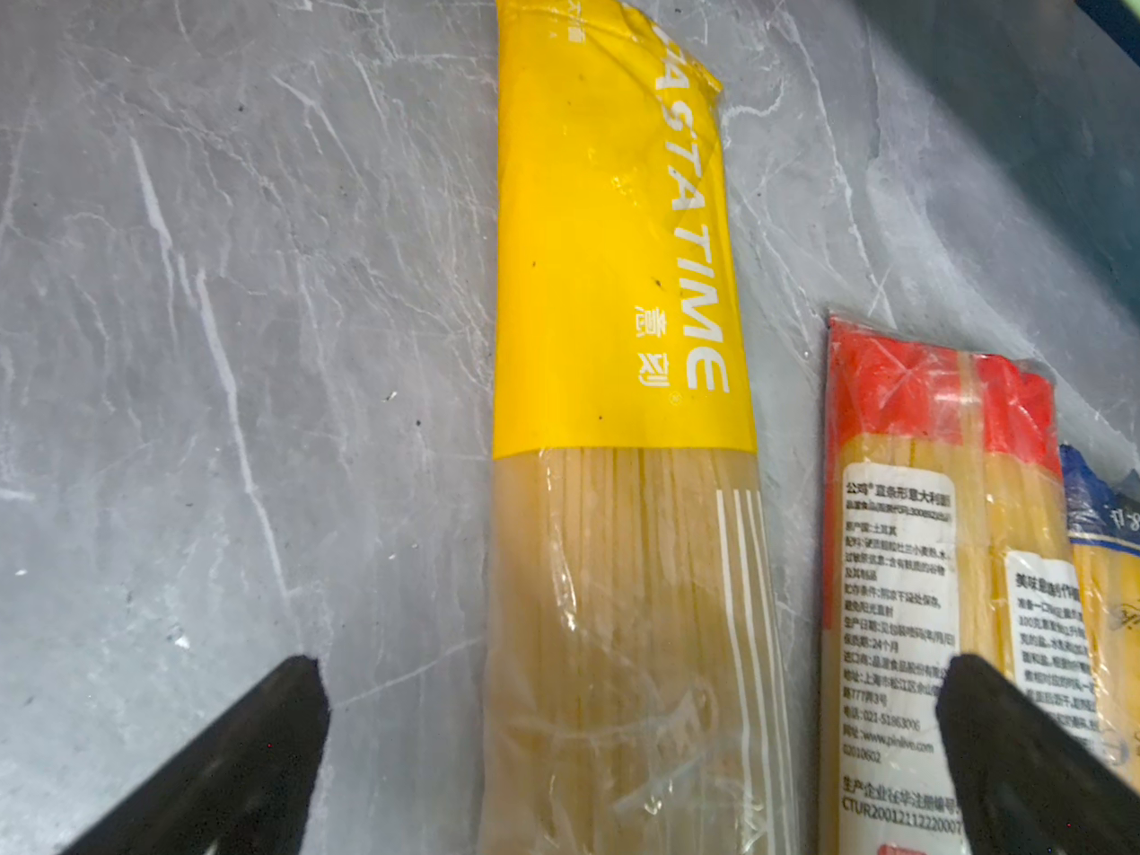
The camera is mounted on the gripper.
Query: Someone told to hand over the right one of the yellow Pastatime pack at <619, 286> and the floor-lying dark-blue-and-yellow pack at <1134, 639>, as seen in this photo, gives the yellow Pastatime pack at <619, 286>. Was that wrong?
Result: yes
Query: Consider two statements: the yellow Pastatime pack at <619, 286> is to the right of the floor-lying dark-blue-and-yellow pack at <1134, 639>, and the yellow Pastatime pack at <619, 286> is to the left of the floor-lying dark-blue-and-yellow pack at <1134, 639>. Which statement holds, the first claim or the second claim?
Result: the second claim
